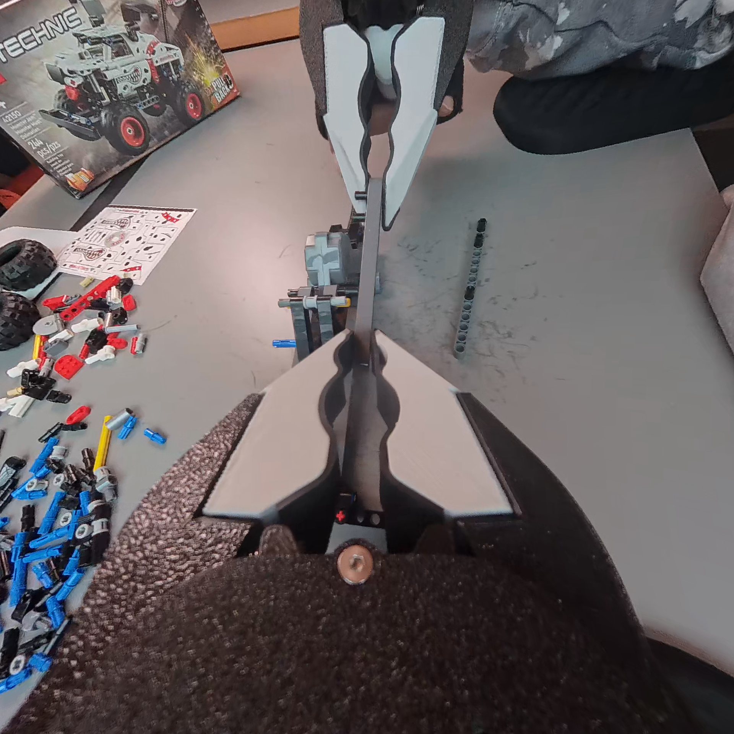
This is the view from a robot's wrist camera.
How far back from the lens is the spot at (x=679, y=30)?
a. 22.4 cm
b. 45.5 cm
a.
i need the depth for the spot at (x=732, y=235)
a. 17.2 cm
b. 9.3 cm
a.
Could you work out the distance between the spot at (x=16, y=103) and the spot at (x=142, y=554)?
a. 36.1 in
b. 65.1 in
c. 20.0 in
c.
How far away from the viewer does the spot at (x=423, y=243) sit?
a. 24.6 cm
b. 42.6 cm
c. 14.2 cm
a.
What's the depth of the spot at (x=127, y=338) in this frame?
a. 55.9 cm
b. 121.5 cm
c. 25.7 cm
c.
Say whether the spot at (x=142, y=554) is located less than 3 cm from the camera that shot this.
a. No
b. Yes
a.
